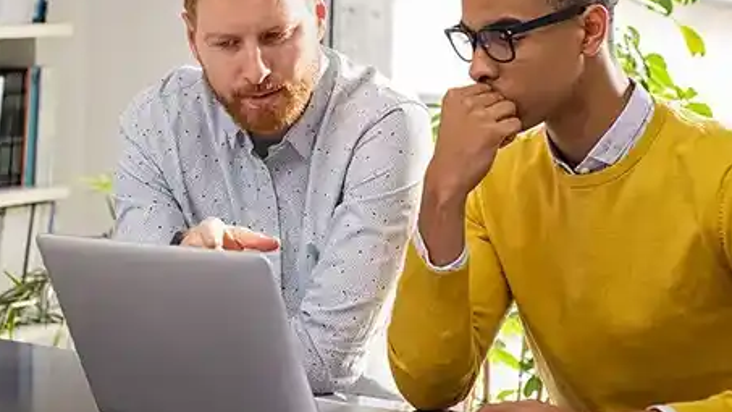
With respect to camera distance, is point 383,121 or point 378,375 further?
point 378,375

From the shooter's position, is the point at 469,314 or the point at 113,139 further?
the point at 113,139

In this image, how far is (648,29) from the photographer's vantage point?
2.91 m

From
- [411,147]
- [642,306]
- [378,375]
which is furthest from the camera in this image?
[378,375]

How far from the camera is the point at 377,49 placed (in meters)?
3.39

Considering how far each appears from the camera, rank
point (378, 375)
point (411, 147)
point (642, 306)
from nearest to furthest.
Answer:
point (642, 306), point (411, 147), point (378, 375)

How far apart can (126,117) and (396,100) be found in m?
0.45

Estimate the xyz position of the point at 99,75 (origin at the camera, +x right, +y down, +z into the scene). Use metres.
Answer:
(-0.62, -0.30, 3.59)

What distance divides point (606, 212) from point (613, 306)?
111 mm

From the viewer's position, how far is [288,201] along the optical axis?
229cm

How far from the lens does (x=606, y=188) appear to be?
1828 mm

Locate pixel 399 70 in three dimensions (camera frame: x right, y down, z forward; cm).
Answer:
(7, -29, 333)

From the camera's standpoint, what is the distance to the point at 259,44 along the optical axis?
2.16 meters

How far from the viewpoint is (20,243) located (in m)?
3.41

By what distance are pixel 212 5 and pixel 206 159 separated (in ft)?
0.93

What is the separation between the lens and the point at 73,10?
3.58 m

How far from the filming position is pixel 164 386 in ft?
5.26

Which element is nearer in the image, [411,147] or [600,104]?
[600,104]

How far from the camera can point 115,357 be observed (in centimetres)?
164

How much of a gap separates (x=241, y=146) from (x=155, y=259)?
0.80m

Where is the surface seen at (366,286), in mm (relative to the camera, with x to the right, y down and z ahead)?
(0, 108, 2072)

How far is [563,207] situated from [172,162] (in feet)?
2.38

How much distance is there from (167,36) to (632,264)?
186cm
